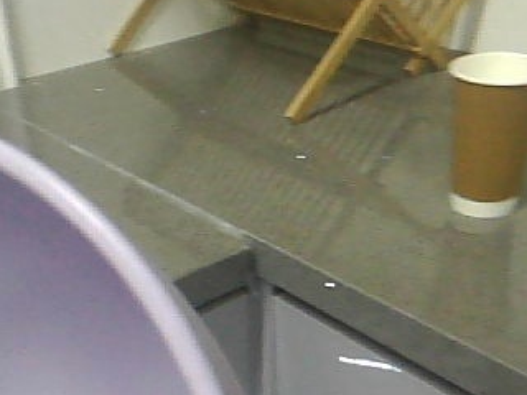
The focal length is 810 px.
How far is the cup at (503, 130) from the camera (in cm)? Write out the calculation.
Real size ≈ 15.3 cm
Edges: (503, 51), (503, 214)
Size in pixels = 214 − 51 = 163 px
Depth = focal length × real size ÷ size in pixels = 810 × 15.3 ÷ 163 = 76.0 cm
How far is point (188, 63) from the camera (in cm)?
120.8
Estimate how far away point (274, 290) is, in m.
0.781
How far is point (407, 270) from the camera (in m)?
0.679
